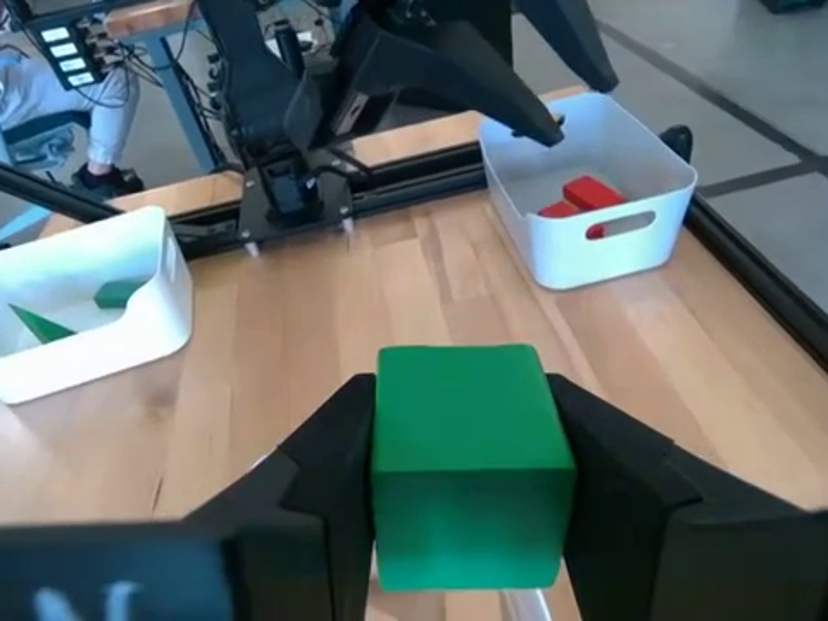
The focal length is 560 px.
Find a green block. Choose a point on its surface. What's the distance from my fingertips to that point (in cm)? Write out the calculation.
Where the fingertips would meet: pixel (466, 403), depth ≈ 10.9 cm
Green block: pixel (475, 457), depth ≈ 8.2 cm
Forward = object depth - fingertip depth = 8.2 - 10.9 = -2.7 cm
Right of the fingertips ≈ -0.1 cm
Down from the fingertips ≈ 0.4 cm
Straight-line distance = √(forward² + right² + down²) = √((-2.7)² + (-0.1)² + 0.4²) = 2.7 cm
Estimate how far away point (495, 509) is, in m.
0.084
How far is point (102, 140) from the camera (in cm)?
208.9
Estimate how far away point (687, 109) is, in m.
2.198
